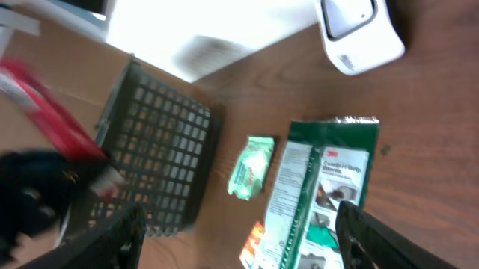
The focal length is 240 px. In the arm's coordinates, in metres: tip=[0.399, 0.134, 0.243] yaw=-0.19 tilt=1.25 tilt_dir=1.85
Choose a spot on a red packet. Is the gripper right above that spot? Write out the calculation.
Red packet: at (251, 245)
Going straight down, the gripper lands at: (458, 263)
Offset right in the image ≈ -0.249 m
Offset up in the image ≈ 0.039 m
Image right, in the arm's axes = (cos(yaw), sin(yaw)) = (cos(-0.19), sin(-0.19)) = (0.982, -0.189)
Image up, in the arm's axes = (-sin(yaw), cos(yaw)) = (0.189, 0.982)
Move = offset right × image right + offset up × image up = -0.249 × (0.982, -0.189) + 0.039 × (0.189, 0.982) = (-0.237, 0.085) m
Target = tip + move = (0.399, 0.134) + (-0.237, 0.085) = (0.162, 0.219) m
Length of the move = √((-0.237)² + 0.085²) = 0.252 m
Lined up (within 0.02 m)? 0.252 ≥ 0.02, so no
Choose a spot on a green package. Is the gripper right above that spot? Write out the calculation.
Green package: at (245, 184)
Going straight down, the gripper lands at: (458, 263)
Offset right in the image ≈ -0.269 m
Offset up in the image ≈ 0.150 m
Image right, in the arm's axes = (cos(yaw), sin(yaw)) = (cos(-0.19), sin(-0.19)) = (0.982, -0.189)
Image up, in the arm's axes = (-sin(yaw), cos(yaw)) = (0.189, 0.982)
Move = offset right × image right + offset up × image up = -0.269 × (0.982, -0.189) + 0.150 × (0.189, 0.982) = (-0.236, 0.198) m
Target = tip + move = (0.399, 0.134) + (-0.236, 0.198) = (0.163, 0.332) m
Length of the move = √((-0.236)² + 0.198²) = 0.308 m
Lined up (within 0.02 m)? 0.308 ≥ 0.02, so no
